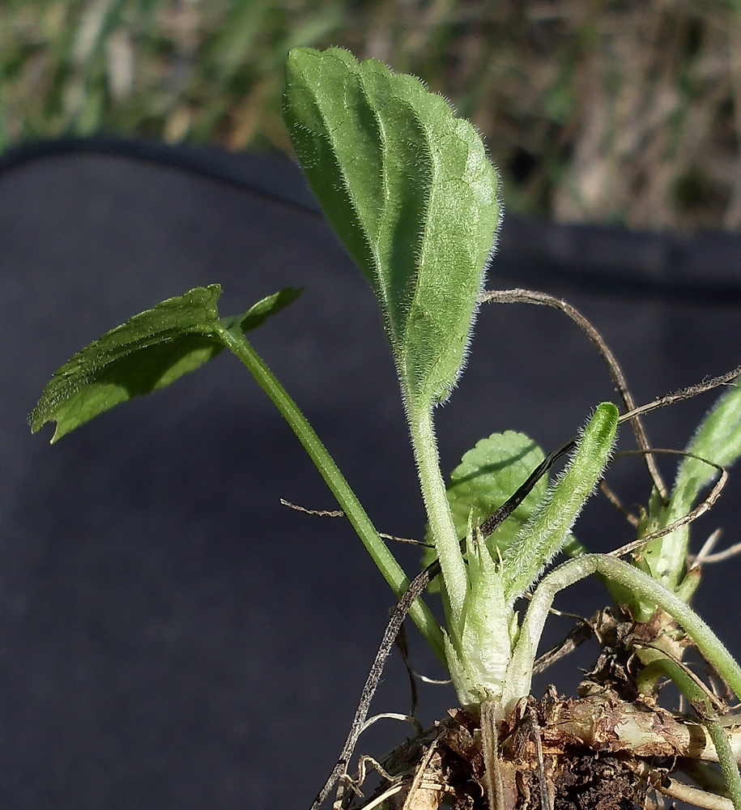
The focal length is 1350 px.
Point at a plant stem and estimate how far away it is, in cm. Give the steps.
Pixel: (336, 483)
Opposite edges: (234, 330), (443, 661)
Apparent size = sqrt((443 - 234)**2 + (661 - 330)**2) = 391 px
Physical size ~ 2.7 cm
Distance = focal length * physical size / apparent size = 1350 * 2.7 / 391 = 9.3 cm
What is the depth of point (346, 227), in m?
0.10
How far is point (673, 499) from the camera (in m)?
0.10
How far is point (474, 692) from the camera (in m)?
0.09
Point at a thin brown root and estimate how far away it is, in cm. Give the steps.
Pixel: (602, 352)
Opposite edges: (521, 289), (666, 496)
Apparent size = sqrt((666 - 521)**2 + (496 - 289)**2) = 253 px
Physical size ~ 1.9 cm
Distance = focal length * physical size / apparent size = 1350 * 1.9 / 253 = 10.1 cm
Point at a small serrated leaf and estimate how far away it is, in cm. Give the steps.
Pixel: (400, 203)
Opposite edges: (335, 48), (458, 372)
Apparent size = sqrt((458 - 335)**2 + (372 - 48)**2) = 347 px
Physical size ~ 2.3 cm
Distance = focal length * physical size / apparent size = 1350 * 2.3 / 347 = 8.9 cm
